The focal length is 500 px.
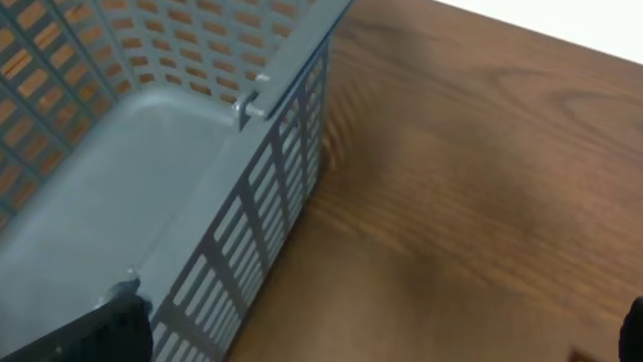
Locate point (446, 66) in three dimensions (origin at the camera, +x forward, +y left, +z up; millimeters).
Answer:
(589, -154, 141)

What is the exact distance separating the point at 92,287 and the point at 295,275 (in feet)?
0.58

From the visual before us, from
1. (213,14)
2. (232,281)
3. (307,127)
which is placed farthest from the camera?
(213,14)

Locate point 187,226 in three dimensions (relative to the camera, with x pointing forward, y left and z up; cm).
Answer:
(21.0, 5.3, -1.8)

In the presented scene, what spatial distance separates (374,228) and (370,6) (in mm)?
318

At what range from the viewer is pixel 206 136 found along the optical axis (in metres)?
0.53

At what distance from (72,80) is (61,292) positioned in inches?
7.43

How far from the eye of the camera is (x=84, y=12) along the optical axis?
453 mm

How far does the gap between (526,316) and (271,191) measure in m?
0.27

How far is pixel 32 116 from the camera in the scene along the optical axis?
452 millimetres

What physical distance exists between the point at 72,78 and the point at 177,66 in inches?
3.63

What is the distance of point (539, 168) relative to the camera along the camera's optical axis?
514 mm

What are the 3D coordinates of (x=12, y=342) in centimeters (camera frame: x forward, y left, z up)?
(44.5, 24.9, -13.1)

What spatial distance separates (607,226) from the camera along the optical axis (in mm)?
477

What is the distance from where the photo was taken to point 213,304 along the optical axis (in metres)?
0.31

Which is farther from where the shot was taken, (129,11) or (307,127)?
(129,11)

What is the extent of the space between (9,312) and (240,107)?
13.82 inches

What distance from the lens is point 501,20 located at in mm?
622

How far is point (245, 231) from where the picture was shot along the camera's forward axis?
1.025ft

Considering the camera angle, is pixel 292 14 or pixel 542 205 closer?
pixel 292 14

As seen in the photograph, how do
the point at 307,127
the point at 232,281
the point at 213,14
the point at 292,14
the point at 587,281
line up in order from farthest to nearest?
the point at 587,281
the point at 213,14
the point at 292,14
the point at 307,127
the point at 232,281

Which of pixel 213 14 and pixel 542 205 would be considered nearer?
pixel 213 14

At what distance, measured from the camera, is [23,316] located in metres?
0.46
